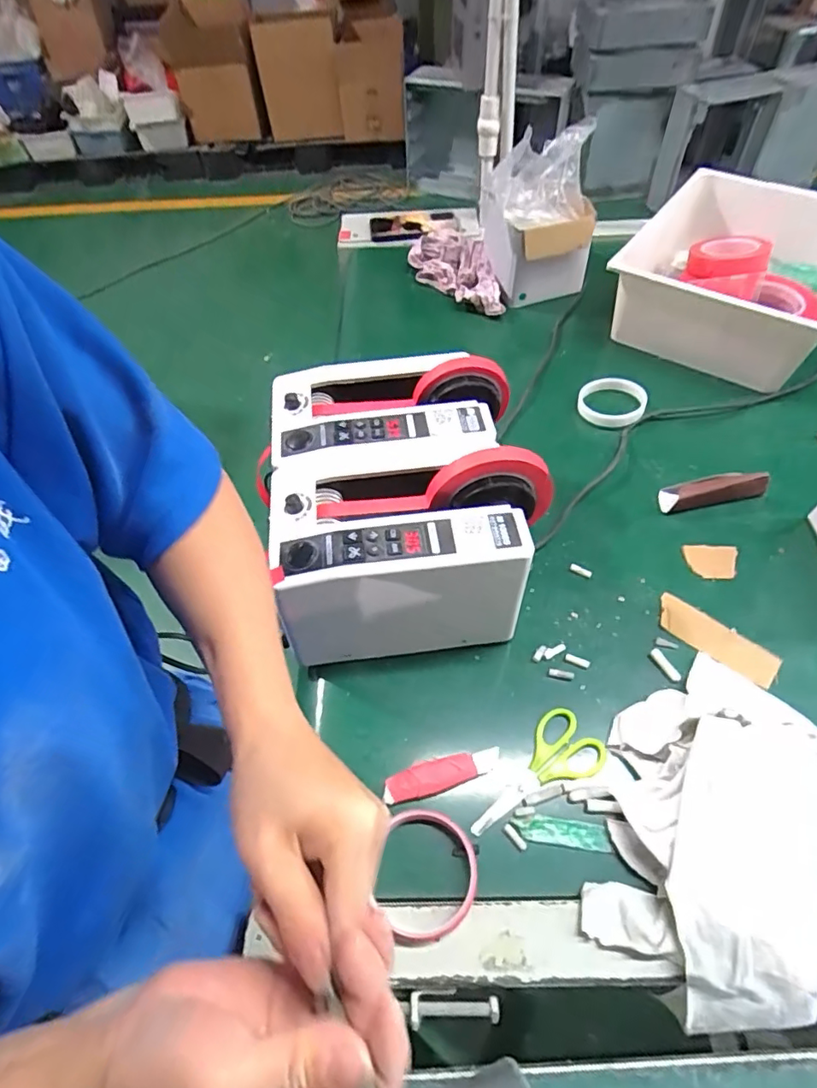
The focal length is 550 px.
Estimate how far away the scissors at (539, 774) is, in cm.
46.4
